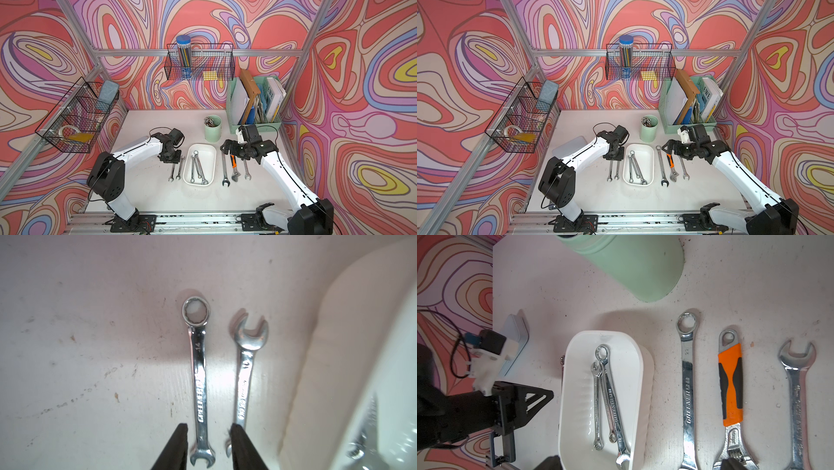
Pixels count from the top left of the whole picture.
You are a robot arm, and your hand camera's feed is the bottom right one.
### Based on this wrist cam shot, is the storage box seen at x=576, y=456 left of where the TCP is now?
Yes

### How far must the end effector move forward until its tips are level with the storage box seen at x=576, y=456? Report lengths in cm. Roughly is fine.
Roughly 16 cm

